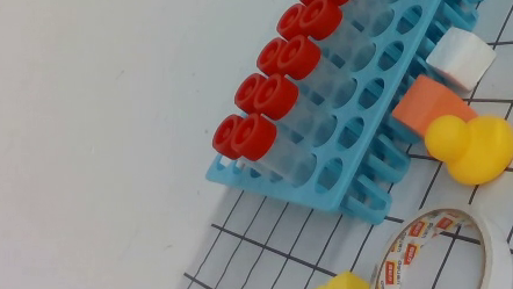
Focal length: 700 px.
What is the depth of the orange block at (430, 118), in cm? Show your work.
Physical size: about 3.5 cm
Endpoints: (419, 135), (450, 90)
Apparent size = sqrt((450 - 419)^2 + (135 - 90)^2) = 55 px
Depth = focal length * physical size / apparent size = 700 * 3.5 / 55 = 44.5 cm
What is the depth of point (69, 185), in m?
0.589
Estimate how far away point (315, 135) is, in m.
0.499
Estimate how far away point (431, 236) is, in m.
0.433
